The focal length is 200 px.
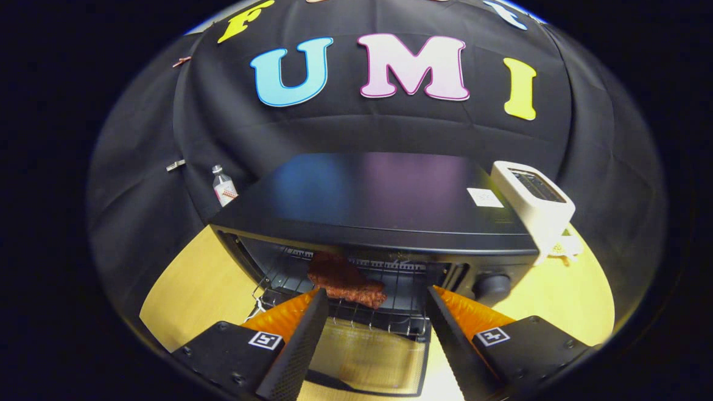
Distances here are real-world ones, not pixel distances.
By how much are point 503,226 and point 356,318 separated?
0.219 m

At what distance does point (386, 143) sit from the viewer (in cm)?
60.0

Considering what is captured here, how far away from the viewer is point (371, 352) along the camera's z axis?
18.1 cm

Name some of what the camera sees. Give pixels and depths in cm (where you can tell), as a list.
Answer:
- white slot toaster [536, 207]: 19.7 cm
- black toaster oven [374, 203]: 16.8 cm
- small clear bottle [223, 186]
- wire rack [380, 310]

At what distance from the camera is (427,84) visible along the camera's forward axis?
0.477 metres

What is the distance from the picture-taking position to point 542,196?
21.2cm

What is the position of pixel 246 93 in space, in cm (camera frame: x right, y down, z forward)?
(-42.0, -46.1, 55.1)

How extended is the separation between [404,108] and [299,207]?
1.707ft

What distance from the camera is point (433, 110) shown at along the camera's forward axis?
51.7 cm

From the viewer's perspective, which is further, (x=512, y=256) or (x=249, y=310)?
(x=249, y=310)

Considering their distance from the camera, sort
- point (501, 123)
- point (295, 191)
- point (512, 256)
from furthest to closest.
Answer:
1. point (501, 123)
2. point (295, 191)
3. point (512, 256)

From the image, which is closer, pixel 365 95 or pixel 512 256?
pixel 512 256

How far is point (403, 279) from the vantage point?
0.886ft

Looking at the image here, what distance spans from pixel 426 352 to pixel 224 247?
0.969 ft

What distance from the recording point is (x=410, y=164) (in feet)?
0.793

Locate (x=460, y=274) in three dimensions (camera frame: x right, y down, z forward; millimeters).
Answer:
(79, 64, 128)

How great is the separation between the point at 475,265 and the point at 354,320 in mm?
193

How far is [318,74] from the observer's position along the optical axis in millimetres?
507
